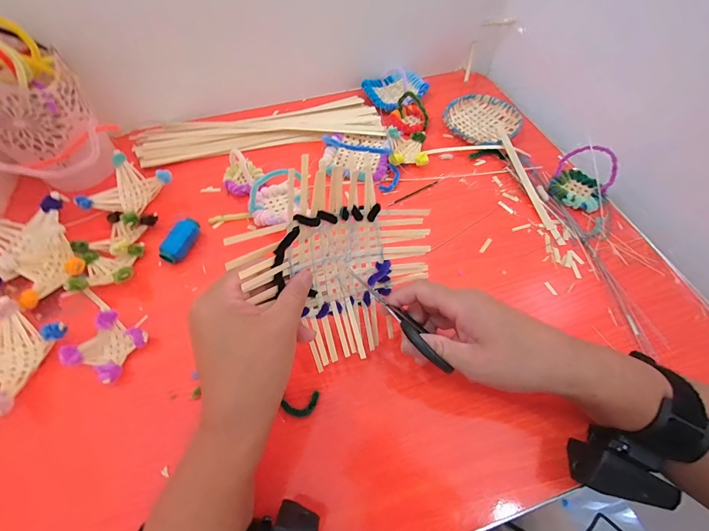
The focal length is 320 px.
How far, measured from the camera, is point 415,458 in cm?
27.3

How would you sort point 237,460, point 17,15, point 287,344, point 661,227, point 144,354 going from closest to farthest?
point 237,460 < point 287,344 < point 144,354 < point 661,227 < point 17,15

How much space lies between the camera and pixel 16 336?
0.318 m

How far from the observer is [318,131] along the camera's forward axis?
47.4 cm

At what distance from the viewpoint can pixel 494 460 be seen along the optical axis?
10.85 inches

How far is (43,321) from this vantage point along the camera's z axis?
0.339 meters

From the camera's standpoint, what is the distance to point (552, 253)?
378mm

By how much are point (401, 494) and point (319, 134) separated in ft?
1.442

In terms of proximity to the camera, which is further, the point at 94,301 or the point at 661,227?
the point at 661,227

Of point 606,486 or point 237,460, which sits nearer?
point 237,460

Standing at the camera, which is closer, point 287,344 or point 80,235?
point 287,344

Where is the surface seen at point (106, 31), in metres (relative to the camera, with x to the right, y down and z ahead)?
(-0.383, -0.363, 0.502)

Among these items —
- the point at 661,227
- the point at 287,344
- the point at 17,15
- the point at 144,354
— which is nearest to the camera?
the point at 287,344

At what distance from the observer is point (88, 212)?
0.399m

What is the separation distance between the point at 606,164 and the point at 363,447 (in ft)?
1.363

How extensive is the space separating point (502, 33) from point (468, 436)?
63.1 cm

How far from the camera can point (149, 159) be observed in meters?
0.454

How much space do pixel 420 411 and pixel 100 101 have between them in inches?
25.82

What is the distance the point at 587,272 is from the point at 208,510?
16.20 inches

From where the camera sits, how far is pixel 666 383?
22.8cm

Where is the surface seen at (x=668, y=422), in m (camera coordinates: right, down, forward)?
(0.213, 0.107, 0.221)

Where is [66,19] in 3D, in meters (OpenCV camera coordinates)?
(-0.424, -0.362, 0.478)

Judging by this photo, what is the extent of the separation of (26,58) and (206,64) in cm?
27.5
